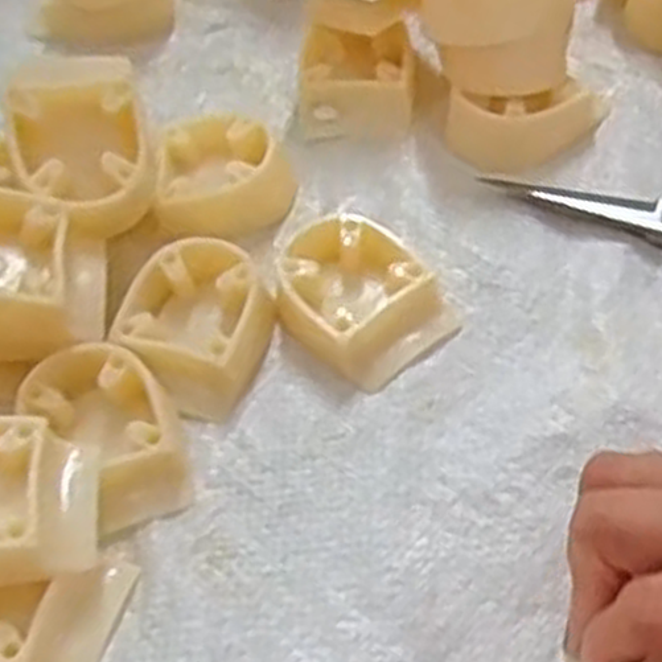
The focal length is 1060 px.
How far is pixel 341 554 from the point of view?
0.324 m

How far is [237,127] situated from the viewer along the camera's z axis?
1.383 ft

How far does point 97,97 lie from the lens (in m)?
0.387

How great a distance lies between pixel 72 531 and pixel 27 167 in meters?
0.136

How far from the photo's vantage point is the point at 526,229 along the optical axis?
1.308 ft

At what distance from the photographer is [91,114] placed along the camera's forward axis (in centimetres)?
38.8

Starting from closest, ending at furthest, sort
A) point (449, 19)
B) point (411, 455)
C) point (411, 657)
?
point (411, 657) < point (411, 455) < point (449, 19)

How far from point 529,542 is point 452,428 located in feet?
0.164

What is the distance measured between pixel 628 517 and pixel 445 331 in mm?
130

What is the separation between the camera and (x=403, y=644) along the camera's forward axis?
0.301 metres

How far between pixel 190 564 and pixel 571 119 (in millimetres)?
224

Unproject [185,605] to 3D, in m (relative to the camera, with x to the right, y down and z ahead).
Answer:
(-0.044, 0.083, 0.317)

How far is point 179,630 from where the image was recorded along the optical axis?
312 mm

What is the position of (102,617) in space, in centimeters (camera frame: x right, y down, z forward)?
(-6.8, 8.6, 31.4)

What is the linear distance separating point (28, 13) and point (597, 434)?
339 millimetres

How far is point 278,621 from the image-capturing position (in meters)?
0.312

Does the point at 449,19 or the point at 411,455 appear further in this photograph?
the point at 449,19

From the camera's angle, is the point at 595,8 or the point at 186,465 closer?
the point at 186,465

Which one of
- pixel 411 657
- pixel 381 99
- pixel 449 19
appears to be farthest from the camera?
pixel 381 99

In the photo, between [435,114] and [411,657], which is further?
[435,114]

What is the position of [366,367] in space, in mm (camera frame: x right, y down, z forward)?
(12, 13, 364)

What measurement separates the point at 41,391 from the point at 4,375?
0.098ft

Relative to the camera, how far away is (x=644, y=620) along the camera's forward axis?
244 millimetres
